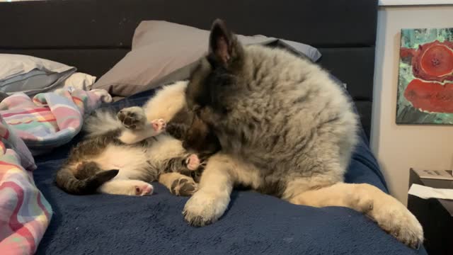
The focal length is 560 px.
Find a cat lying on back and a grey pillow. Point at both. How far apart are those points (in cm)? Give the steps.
Cat lying on back: pixel (136, 149), depth ~ 132.9 cm
Grey pillow: pixel (171, 57), depth ~ 171.2 cm
Difference in the image plane ~ 27.3 cm
Depth difference = 171.2 - 132.9 = 38.3 cm
Distance = sqrt(difference in the image plane**2 + depth difference**2) = sqrt(27.3**2 + 38.3**2) = 47.0 cm
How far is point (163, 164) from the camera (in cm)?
133.8
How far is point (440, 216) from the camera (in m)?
1.49
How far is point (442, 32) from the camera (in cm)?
184.8
